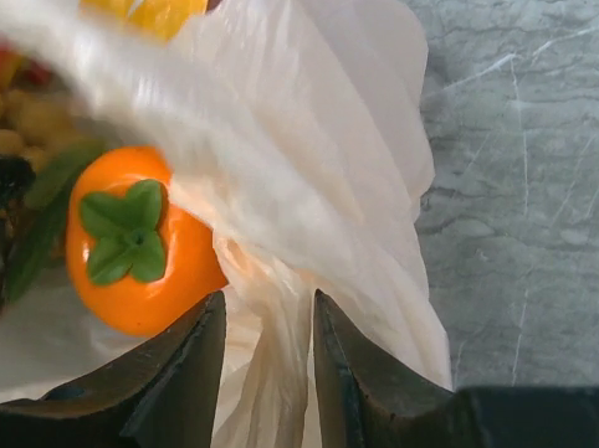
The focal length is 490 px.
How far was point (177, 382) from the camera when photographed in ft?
0.287

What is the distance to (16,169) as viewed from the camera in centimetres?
23.1

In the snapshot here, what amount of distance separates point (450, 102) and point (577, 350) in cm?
11.8

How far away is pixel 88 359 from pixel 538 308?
0.738 feet

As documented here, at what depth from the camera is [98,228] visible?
0.199 metres

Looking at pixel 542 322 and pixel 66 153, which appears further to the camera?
pixel 66 153

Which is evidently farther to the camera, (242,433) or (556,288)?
(556,288)

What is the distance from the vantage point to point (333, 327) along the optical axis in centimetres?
11.3

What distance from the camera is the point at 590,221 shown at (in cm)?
20.3

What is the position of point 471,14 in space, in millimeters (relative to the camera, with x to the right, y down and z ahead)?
(76, -92, 220)

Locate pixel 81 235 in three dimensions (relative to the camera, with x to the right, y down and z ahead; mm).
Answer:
(-93, 5, 204)

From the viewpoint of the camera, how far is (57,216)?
0.244 meters

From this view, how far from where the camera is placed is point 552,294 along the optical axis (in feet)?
0.674

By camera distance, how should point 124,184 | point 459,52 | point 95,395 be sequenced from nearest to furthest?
point 95,395 → point 124,184 → point 459,52

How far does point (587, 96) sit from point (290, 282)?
14.9 centimetres

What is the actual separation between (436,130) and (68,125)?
182 millimetres

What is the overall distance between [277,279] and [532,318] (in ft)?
0.387

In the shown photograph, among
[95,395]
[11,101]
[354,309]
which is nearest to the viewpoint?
[95,395]

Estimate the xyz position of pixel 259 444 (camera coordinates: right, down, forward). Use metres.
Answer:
(-0.013, 0.073, 0.157)

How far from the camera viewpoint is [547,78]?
0.689ft

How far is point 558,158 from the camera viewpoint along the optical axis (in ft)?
0.681

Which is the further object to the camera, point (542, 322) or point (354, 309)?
point (542, 322)

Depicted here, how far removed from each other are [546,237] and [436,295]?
0.168 ft
